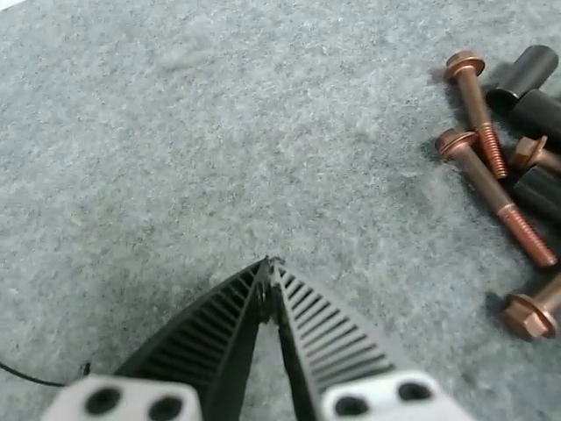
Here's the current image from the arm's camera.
- which of the bolts located at (491, 183) and the spot at pixel (249, 290) does the camera see from farther away
= bolts located at (491, 183)
- Distance between the spot at pixel (263, 30) and the bolts located at (491, 183) please
Use centimeters. Round it.
= 19
- How do the spot at pixel (101, 73) and the spot at pixel (521, 145) compare, which is closer to the camera?
= spot at pixel (521, 145)
- Pick the farther one: the spot at pixel (365, 339) or the spot at pixel (93, 196).
= spot at pixel (93, 196)
- Quick sanity check: the spot at pixel (263, 30) more than 16 centimeters out from the camera? True or false?
= true
- I'd like the distance from the camera to the spot at pixel (486, 74). Use centimeters. Round it.
= 22
